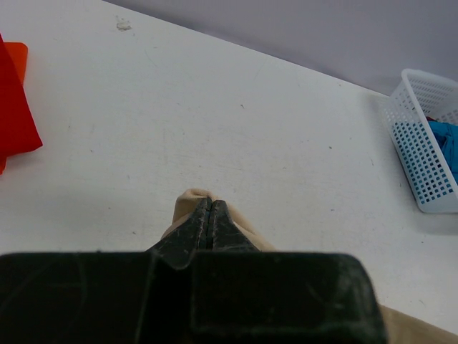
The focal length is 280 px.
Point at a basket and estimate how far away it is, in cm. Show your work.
Position in the image: (424, 94)
Endpoints: (420, 71), (420, 208)
Size in the image = 208 - 71 = 137 px
True size: about 31.9 cm
Depth = focal length * true size / size in the image = 280 * 31.9 / 137 = 65.2 cm
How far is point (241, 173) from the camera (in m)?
0.480
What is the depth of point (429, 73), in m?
0.661
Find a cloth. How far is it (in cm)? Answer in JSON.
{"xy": [446, 132], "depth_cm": 65.0}
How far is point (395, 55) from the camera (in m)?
0.645
